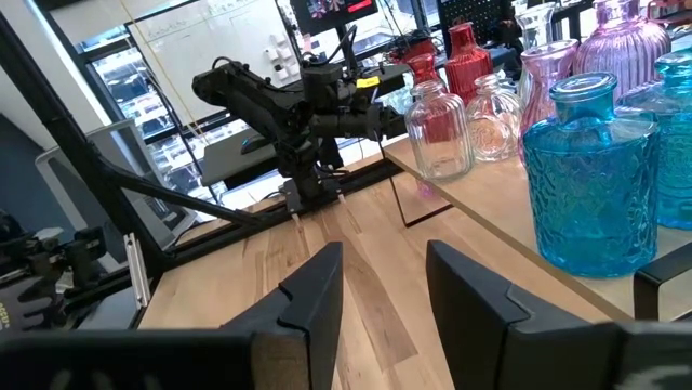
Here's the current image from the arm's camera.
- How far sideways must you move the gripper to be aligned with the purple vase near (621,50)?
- Right by 7.3 inches.
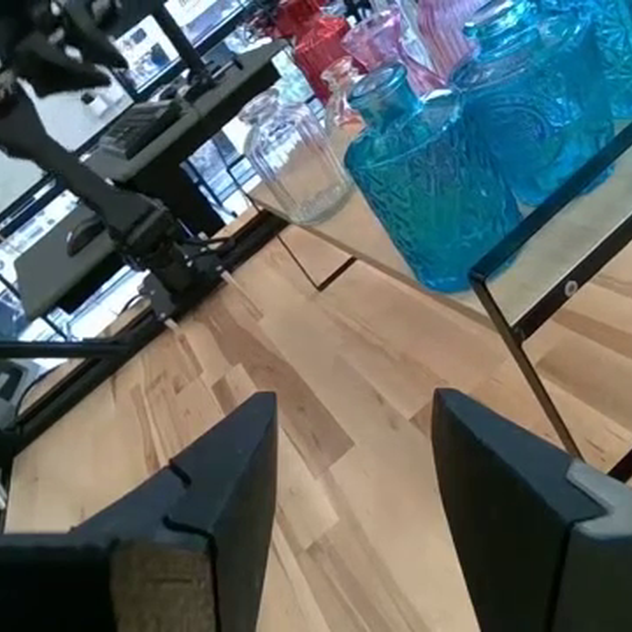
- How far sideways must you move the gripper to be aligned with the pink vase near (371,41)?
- Right by 1.0 inches.
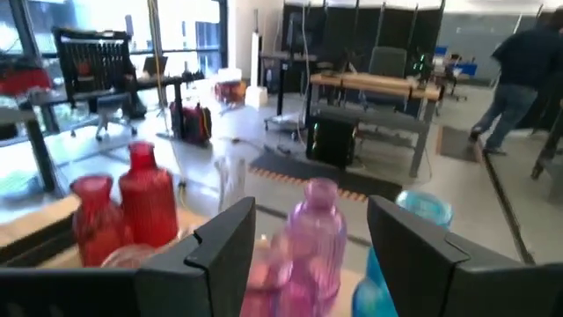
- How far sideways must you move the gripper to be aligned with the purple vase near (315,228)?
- Right by 0.5 inches.
